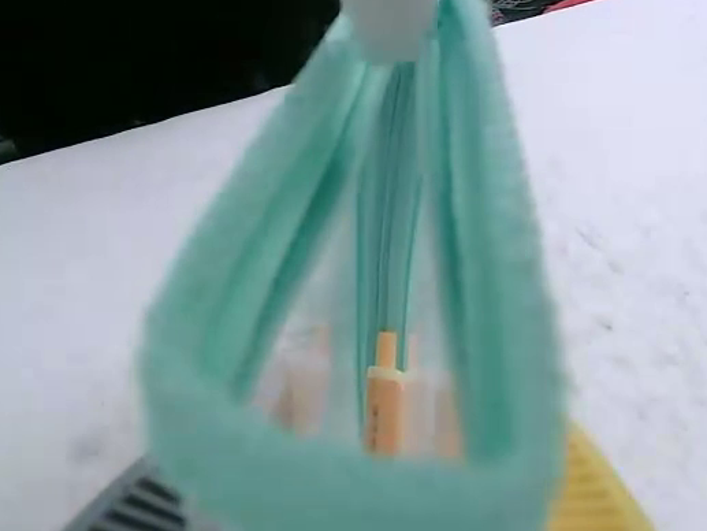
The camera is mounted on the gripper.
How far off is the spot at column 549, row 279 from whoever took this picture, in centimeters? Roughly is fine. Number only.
34
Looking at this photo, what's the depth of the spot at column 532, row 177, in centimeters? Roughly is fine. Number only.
41
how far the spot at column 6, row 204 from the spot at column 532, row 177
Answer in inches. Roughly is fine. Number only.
14
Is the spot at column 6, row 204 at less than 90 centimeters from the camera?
yes
